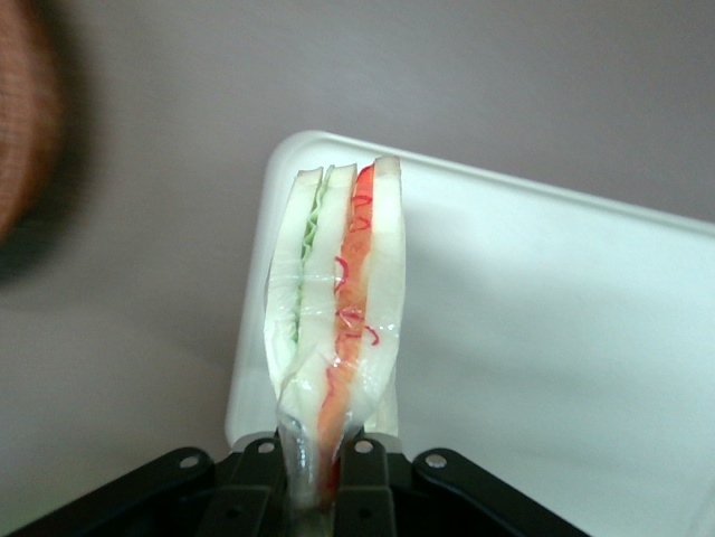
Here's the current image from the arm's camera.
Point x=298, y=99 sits 292 millimeters from the camera.
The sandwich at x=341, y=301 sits 142 millimeters from the camera.
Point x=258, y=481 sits 103 millimeters from the camera.
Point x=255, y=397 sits 345 millimeters from the camera.
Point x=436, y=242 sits 300 millimeters from the camera.
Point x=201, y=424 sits 361 millimeters from the camera.
